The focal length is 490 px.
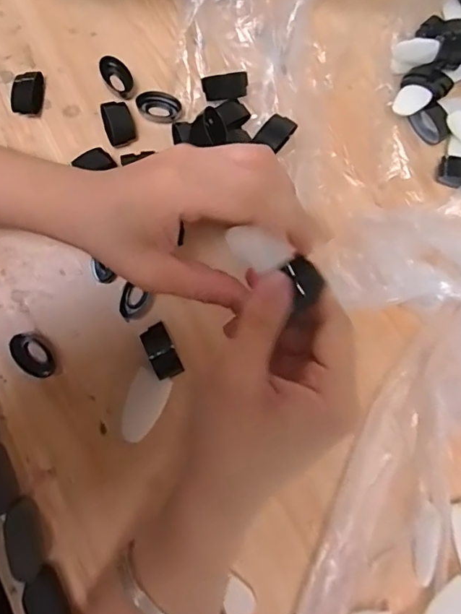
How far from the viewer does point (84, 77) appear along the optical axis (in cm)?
33.7

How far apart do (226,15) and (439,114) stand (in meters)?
0.180

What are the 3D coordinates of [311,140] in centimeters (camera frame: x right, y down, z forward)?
(5.9, -12.6, 35.7)

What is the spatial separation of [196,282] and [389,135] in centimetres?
21.7

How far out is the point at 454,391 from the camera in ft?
1.177

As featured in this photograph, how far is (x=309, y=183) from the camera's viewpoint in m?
0.354

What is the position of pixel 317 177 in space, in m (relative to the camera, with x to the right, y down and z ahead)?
(0.062, -0.097, 0.357)

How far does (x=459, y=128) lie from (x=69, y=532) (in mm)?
382

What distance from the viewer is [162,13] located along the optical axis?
34.7 centimetres

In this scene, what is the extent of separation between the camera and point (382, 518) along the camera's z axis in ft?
1.220

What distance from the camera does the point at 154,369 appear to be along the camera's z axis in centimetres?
34.5

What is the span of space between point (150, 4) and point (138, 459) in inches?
13.13

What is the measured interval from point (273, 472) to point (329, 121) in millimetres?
243

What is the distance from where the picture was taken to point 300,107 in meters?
0.355

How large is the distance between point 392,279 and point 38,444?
0.252 m

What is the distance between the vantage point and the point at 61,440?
345 millimetres

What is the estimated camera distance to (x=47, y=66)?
1.096ft

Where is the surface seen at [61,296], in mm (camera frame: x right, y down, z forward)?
(-119, -10, 342)
